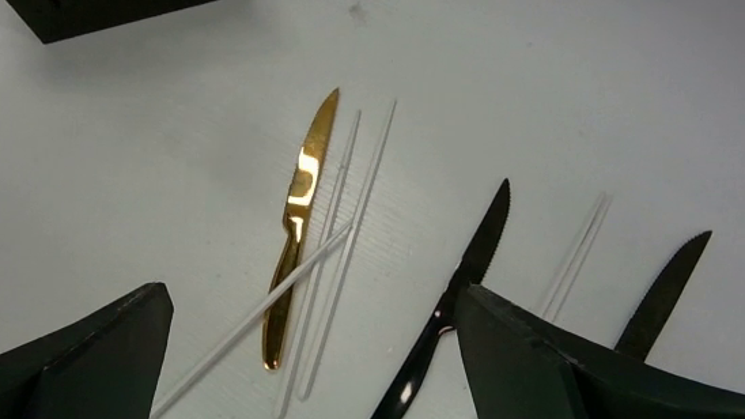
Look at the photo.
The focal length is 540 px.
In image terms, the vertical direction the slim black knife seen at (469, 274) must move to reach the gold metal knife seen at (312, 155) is up.
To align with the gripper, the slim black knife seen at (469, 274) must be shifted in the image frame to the left.
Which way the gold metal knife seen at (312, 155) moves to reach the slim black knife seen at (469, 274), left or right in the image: right.
